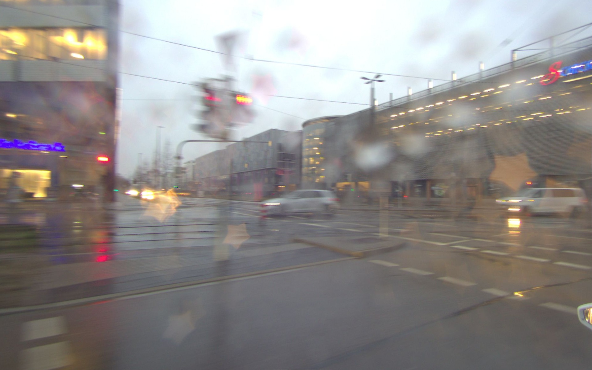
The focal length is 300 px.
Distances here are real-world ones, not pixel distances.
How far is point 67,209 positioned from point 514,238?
20917mm

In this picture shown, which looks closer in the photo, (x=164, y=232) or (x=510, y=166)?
(x=164, y=232)

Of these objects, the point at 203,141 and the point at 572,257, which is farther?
the point at 572,257

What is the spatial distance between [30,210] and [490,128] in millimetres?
62750

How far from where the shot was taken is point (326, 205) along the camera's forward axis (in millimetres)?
17471

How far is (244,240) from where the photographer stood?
11574 millimetres

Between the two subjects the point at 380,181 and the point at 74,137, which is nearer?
the point at 74,137

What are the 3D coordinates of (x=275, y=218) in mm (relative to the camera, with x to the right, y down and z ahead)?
(-874, 1182, 11836)

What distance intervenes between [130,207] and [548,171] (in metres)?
57.0

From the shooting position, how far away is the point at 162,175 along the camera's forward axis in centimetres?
3239

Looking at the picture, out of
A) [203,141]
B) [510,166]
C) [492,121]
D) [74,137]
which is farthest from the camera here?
[492,121]

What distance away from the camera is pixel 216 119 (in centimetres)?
560

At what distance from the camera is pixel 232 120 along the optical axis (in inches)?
246

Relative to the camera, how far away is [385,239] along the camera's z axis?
8.02 m

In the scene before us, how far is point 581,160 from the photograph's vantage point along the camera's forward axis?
4386cm

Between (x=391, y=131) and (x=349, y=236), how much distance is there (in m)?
70.4

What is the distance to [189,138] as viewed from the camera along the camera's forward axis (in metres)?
24.6

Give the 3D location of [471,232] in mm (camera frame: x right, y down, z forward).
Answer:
(5532, 1396, 9671)

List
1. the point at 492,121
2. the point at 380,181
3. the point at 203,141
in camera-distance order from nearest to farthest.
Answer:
the point at 203,141 → the point at 492,121 → the point at 380,181

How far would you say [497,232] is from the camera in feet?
33.5

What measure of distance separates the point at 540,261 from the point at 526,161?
178ft

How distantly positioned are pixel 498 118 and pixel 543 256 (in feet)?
185

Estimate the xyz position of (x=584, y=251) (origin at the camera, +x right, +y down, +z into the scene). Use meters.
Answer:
(6.82, 1.46, 7.23)
